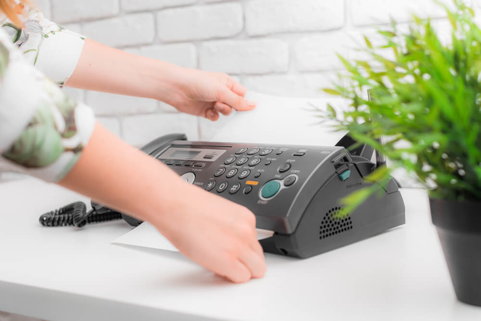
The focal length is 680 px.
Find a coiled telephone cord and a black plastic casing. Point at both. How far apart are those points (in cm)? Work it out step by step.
Coiled telephone cord: at (78, 215), depth: about 104.6 cm
Black plastic casing: at (299, 199), depth: about 84.1 cm
Gap in the image plane: about 32.4 cm
Depth gap = 104.6 - 84.1 = 20.5 cm
Straight-line distance = sqrt(gap in the image plane^2 + depth gap^2) = sqrt(32.4^2 + 20.5^2) = 38.3 cm
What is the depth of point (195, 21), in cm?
143.2
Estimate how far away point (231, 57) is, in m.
1.409
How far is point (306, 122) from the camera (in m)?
1.024
